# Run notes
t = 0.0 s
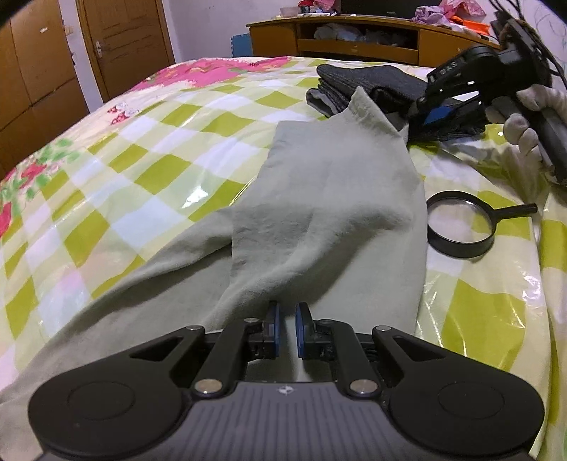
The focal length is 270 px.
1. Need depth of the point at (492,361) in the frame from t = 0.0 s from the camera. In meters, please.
Approximately 0.105m.
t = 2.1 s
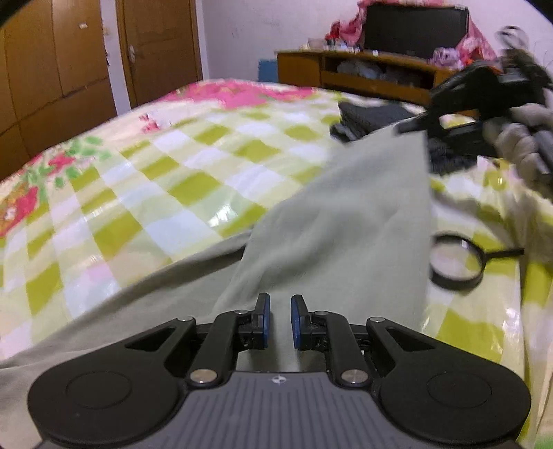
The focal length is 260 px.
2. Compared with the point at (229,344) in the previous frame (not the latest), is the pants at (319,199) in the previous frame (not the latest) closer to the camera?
no
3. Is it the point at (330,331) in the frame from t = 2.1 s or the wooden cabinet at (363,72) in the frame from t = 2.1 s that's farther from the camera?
It would be the wooden cabinet at (363,72) in the frame from t = 2.1 s.
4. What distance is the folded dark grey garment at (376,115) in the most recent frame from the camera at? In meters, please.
Looks like 0.390m.
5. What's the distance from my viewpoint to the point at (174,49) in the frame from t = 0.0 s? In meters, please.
It's roughly 2.183m from the lens.
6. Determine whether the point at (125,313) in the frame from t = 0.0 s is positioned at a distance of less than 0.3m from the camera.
yes
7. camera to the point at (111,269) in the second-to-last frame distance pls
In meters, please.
Roughly 0.183m.
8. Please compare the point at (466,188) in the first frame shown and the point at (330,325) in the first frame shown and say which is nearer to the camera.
Looks like the point at (330,325) in the first frame shown.
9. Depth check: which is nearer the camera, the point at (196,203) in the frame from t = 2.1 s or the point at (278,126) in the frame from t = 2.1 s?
It's the point at (196,203) in the frame from t = 2.1 s.
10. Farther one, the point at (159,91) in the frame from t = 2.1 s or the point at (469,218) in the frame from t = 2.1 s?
Probably the point at (159,91) in the frame from t = 2.1 s.
